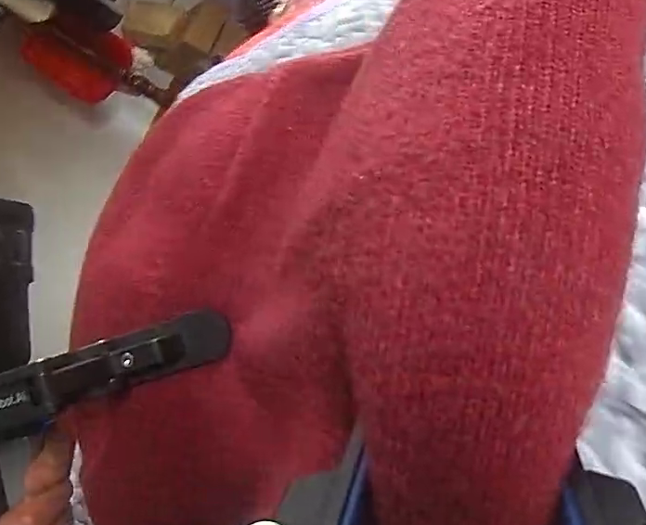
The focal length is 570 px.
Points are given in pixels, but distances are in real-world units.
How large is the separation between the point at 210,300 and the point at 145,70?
2.33 meters

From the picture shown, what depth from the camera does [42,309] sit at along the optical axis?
2.16 meters

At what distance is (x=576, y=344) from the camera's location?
9.5cm

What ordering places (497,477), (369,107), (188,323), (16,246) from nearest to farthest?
(497,477) < (369,107) < (188,323) < (16,246)

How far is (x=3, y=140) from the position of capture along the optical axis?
1.99 meters

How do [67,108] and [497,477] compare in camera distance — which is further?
[67,108]

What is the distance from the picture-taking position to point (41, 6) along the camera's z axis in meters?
1.75

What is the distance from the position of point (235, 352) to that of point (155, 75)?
2424mm

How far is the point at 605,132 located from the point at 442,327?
52mm

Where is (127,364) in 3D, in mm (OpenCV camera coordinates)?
(-71, 34, 196)

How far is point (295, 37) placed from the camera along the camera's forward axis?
0.50 meters

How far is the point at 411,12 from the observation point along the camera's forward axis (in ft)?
0.42

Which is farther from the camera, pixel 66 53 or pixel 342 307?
pixel 66 53

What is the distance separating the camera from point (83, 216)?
2.28 m

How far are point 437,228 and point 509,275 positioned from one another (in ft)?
0.05

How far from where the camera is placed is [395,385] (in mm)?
102

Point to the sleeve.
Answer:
[515, 149]

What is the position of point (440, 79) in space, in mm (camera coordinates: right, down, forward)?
(23, -38, 114)
